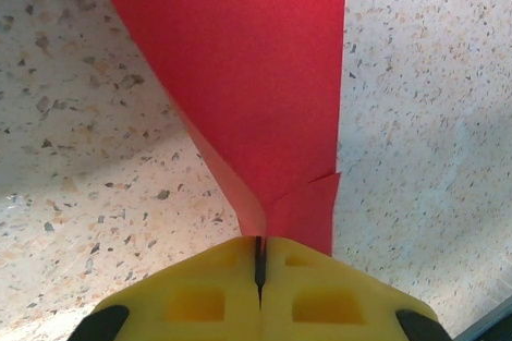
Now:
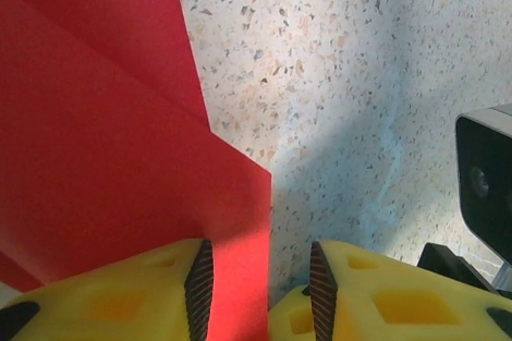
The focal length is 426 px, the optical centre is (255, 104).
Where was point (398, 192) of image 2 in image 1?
[484, 117]
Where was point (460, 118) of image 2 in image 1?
moved
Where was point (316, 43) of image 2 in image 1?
out of view
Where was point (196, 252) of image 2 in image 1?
on the gripper
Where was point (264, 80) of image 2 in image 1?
out of view
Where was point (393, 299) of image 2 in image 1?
on the gripper
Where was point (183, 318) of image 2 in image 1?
on the gripper
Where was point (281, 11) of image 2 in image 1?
out of view
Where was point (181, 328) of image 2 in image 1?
on the gripper
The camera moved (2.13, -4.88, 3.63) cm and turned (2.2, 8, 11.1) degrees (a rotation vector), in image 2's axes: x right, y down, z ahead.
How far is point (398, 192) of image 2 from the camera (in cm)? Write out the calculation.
In image 1: (484, 117)
Lens distortion: small
With the camera's turn undone = (484, 117) rotated by (-2.2, -8, -11.1) degrees = (412, 96)
Shift in y = 96 - 192 = -96 px
Pixels from centre = 96 - 104 = -8 px
Depth = (focal length * move down - pixels from centre * move ahead) / shift = (426 * (-4.88) - (-8) * 3.63) / (-96) = (-2078.88 - (-29.04)) / (-96) = -2049.84 / (-96) = 21.4 cm
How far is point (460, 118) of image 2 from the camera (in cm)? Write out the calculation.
In image 1: it moved, so can't triangulate
Estimated depth ≈ 13.3 cm
